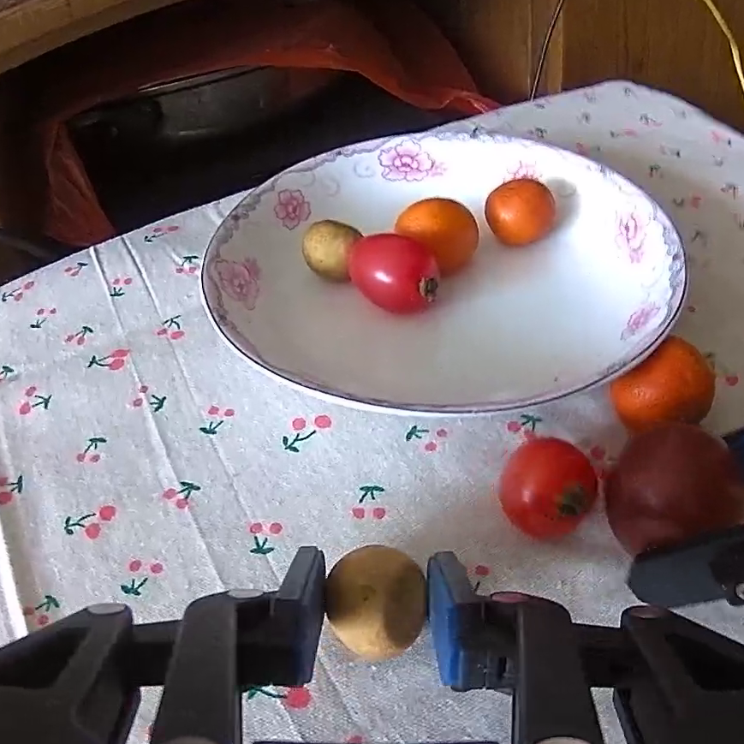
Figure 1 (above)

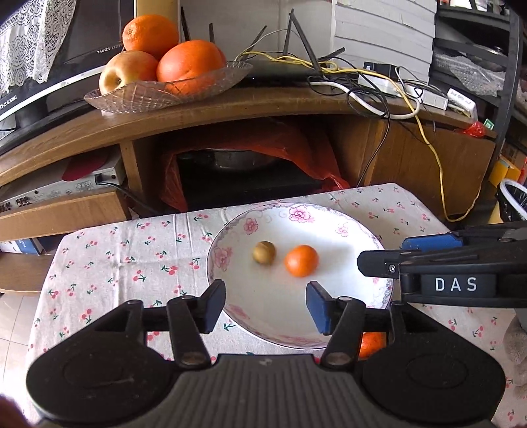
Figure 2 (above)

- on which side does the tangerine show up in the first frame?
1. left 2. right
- 2
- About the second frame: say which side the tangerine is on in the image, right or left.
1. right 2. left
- 2
